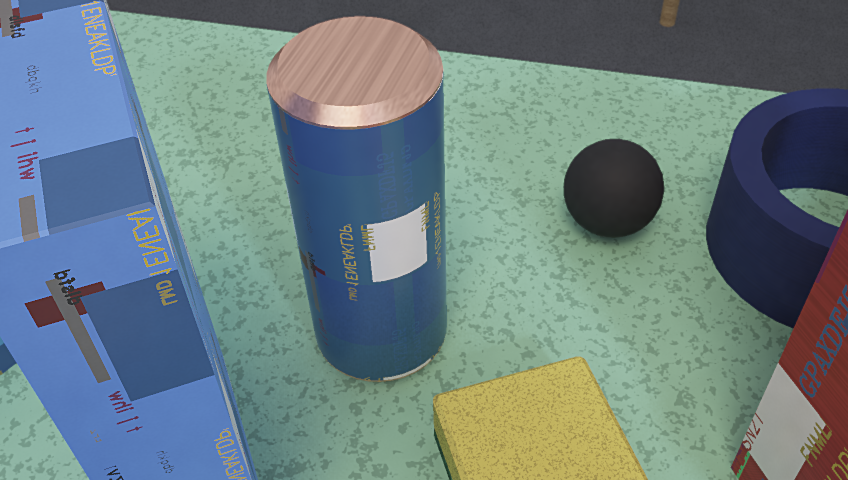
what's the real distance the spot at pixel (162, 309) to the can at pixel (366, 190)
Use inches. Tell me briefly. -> Roughly 3.7 inches.
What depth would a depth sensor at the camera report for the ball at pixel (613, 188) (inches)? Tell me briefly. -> Estimated at 14.3 inches.
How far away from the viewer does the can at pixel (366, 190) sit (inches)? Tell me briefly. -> Roughly 10.5 inches from the viewpoint.
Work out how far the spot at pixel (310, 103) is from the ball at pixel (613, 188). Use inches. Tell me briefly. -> Approximately 6.2 inches.
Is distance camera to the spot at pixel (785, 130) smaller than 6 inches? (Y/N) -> N.
